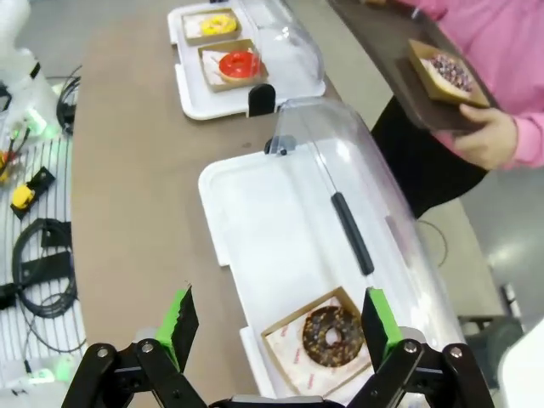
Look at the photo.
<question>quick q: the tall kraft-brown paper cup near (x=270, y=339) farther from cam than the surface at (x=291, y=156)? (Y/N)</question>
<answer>Not found</answer>
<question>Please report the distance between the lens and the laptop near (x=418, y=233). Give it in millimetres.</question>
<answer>No laptop in this image</answer>
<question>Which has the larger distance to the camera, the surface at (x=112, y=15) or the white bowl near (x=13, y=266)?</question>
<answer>No white bowl in this image</answer>
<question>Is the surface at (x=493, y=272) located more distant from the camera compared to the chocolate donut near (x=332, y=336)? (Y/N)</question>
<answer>Y</answer>
